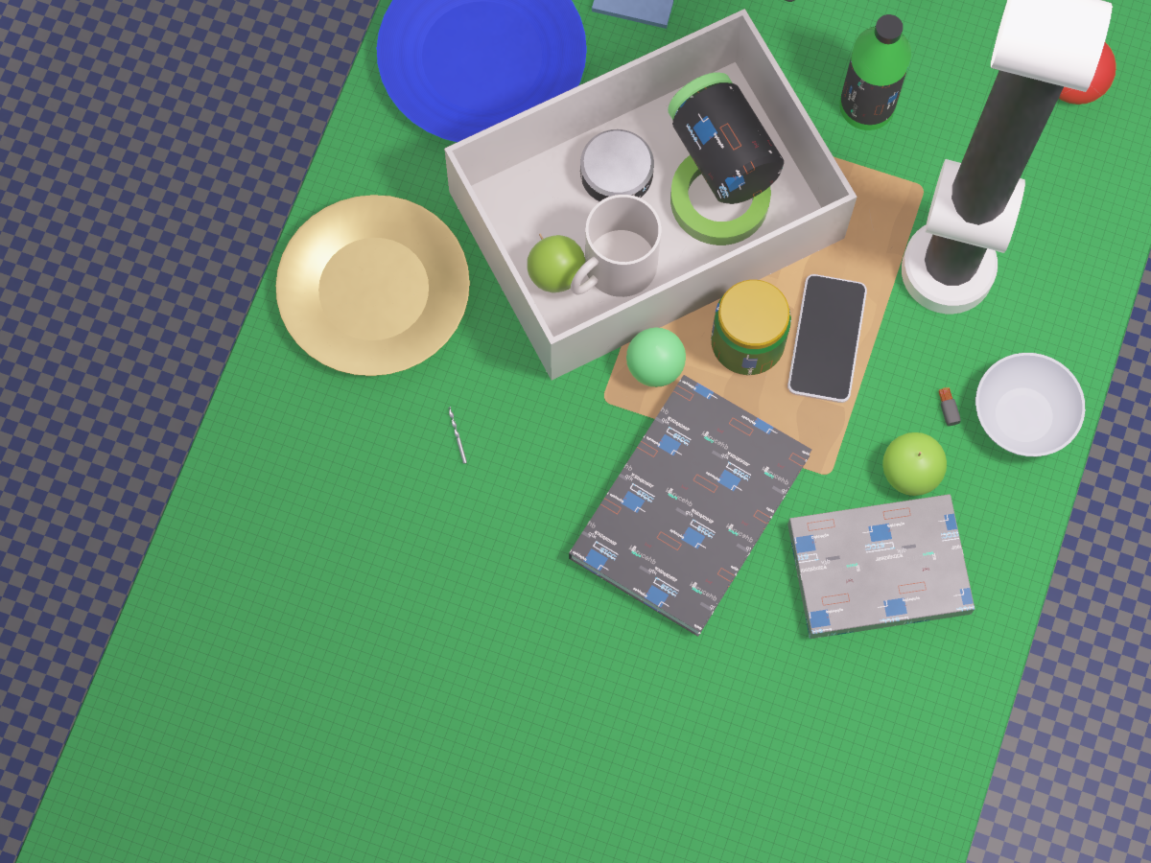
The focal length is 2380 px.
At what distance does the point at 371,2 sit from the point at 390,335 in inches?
47.98

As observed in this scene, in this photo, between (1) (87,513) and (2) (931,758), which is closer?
(2) (931,758)

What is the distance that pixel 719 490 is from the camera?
2.622 metres

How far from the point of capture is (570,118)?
8.919 ft

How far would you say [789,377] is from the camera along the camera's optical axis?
8.796 feet

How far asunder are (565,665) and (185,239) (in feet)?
4.356

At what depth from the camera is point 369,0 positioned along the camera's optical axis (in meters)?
3.769

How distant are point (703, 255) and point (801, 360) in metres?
0.168

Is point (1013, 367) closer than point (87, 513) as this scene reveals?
Yes

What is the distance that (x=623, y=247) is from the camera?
272.8 centimetres

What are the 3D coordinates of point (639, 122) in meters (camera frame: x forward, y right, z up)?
(2.780, 0.075, 0.362)

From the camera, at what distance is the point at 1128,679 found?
135.57 inches

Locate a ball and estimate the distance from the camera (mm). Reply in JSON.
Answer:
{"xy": [656, 357], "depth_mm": 2626}

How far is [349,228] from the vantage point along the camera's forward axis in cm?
273.1

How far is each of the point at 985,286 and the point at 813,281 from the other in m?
0.194

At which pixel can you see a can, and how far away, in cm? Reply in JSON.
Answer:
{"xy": [617, 165], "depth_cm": 272.5}

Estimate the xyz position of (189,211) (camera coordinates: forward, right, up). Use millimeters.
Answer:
(3657, -594, 339)

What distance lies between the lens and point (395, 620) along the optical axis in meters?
2.601
